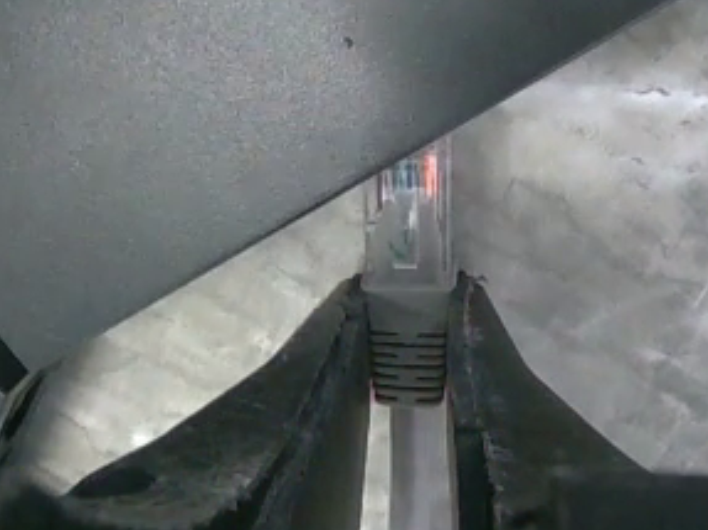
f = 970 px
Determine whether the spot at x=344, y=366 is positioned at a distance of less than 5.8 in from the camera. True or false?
true

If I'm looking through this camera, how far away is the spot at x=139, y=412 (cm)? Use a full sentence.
The spot at x=139, y=412 sits 17.3 cm from the camera.

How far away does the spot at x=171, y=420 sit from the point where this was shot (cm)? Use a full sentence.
From the viewpoint of this photo, the spot at x=171, y=420 is 17.2 cm away.

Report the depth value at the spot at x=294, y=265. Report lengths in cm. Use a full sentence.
Relative to the camera, the spot at x=294, y=265 sits at a depth of 15.4 cm.

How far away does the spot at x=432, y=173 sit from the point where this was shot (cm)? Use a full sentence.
Looking through the camera, the spot at x=432, y=173 is about 13.9 cm away.

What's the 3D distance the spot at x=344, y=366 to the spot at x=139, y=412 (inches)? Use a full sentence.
The distance separating the spot at x=344, y=366 and the spot at x=139, y=412 is roughly 2.8 in.

